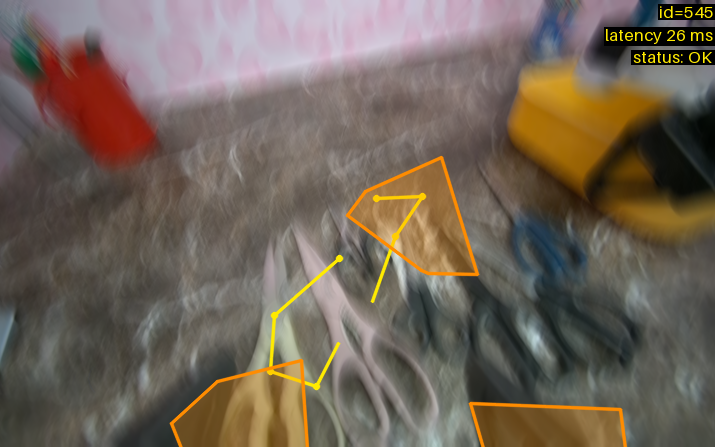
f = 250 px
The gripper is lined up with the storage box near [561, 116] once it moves 23.9 cm to the right and 6.1 cm up.
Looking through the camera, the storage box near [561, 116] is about 28.1 cm away.
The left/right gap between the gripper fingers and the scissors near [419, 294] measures 6.4 cm to the right.
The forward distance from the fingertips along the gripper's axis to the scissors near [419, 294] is 11.5 cm.
